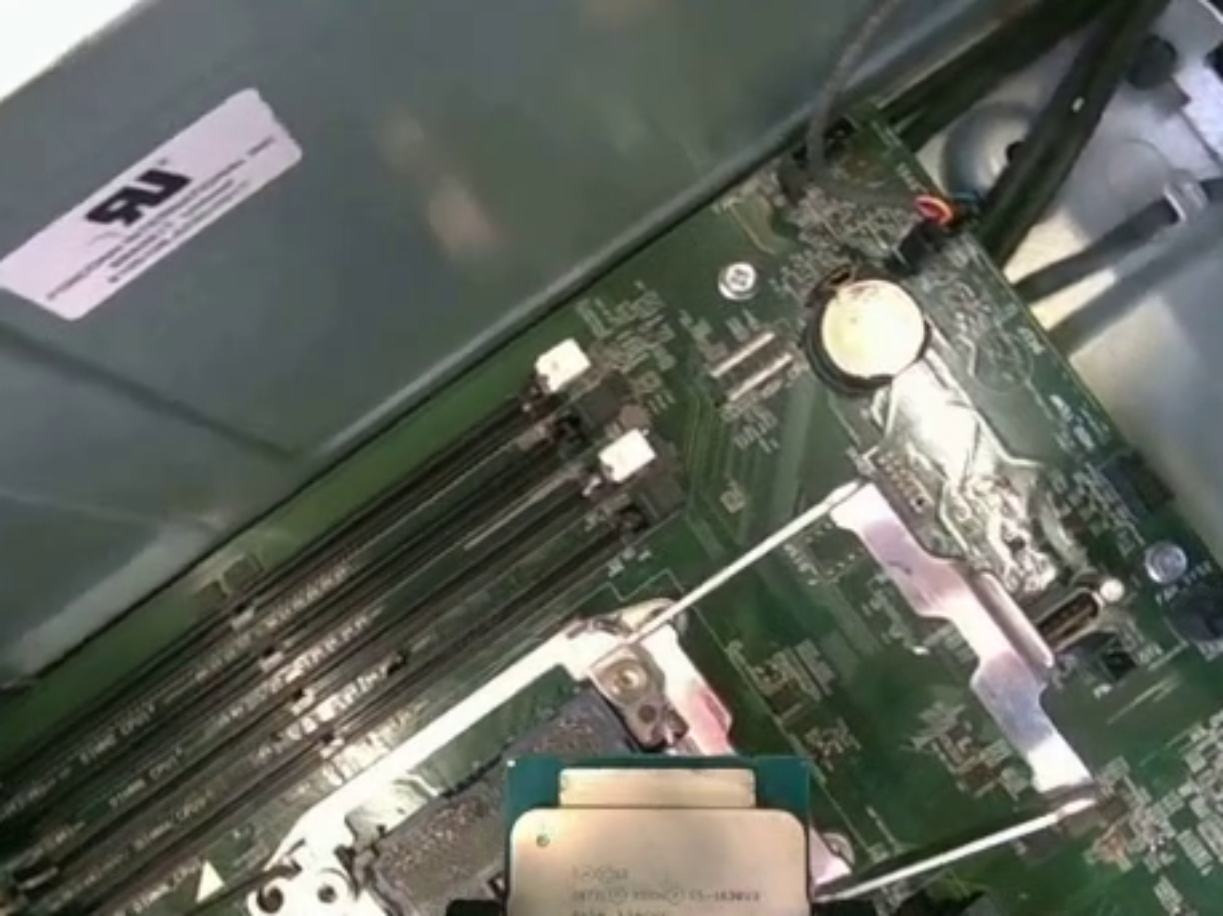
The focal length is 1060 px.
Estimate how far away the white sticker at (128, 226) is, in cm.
10.4
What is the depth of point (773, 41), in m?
0.165
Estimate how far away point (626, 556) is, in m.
0.209
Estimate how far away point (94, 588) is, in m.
0.200
